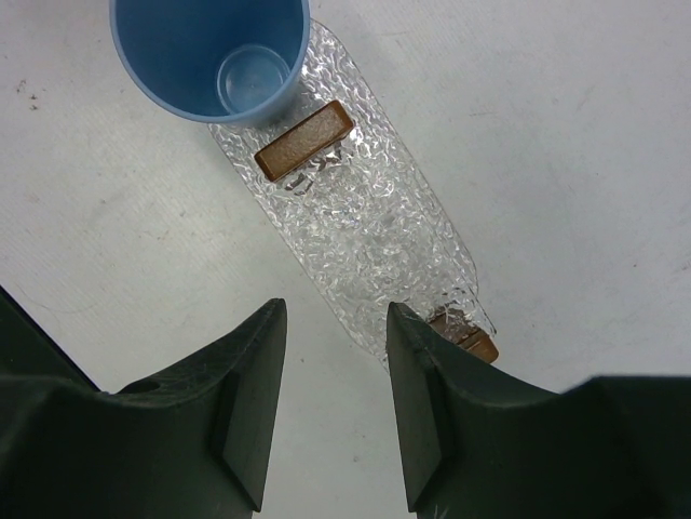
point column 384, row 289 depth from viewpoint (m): 0.340
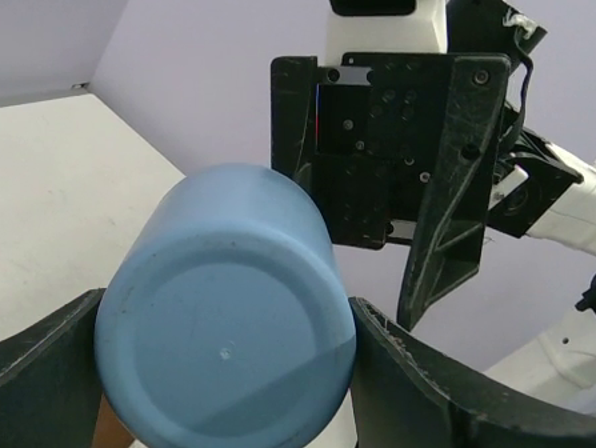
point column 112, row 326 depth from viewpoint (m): 0.112
